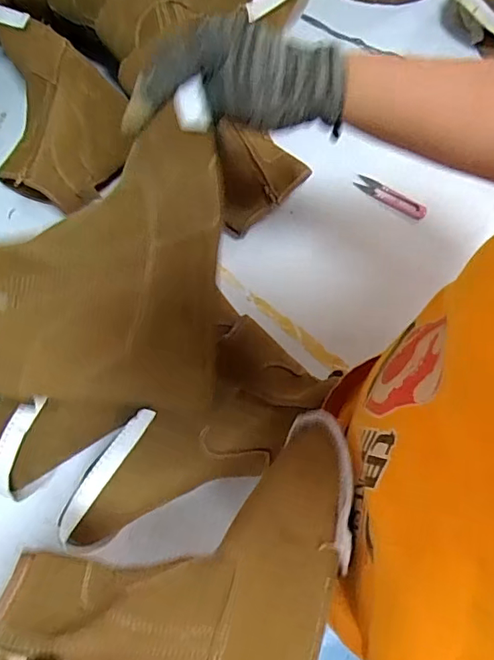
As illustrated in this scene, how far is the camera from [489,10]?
0.69 metres

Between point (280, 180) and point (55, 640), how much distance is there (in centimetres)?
52.2

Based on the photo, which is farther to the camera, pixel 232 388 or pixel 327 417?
pixel 232 388

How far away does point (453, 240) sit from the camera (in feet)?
2.13

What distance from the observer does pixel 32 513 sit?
1.787 ft

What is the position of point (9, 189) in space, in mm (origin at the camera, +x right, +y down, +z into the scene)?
(-321, -190, 662)

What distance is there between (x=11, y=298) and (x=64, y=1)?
52.6 centimetres

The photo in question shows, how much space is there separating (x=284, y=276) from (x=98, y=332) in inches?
14.40

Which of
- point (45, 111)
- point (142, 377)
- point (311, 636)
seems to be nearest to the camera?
point (311, 636)

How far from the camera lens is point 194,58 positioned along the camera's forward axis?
13.28 inches

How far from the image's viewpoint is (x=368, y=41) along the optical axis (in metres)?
0.75

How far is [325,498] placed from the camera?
12.82 inches

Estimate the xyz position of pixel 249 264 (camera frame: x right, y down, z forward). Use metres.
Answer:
(0.003, -0.084, 0.642)

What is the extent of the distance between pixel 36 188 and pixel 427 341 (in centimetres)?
49.9

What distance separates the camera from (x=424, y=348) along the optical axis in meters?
0.32

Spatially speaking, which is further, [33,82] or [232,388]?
[33,82]

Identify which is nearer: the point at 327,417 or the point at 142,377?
the point at 142,377

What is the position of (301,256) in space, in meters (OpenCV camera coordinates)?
(0.072, -0.097, 0.652)

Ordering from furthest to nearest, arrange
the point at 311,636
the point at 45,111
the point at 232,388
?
the point at 45,111 → the point at 232,388 → the point at 311,636

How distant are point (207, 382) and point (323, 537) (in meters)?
0.12

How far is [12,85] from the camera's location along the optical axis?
73.0 centimetres

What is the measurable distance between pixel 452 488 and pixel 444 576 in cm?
3.6

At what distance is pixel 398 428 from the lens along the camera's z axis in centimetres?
28.8
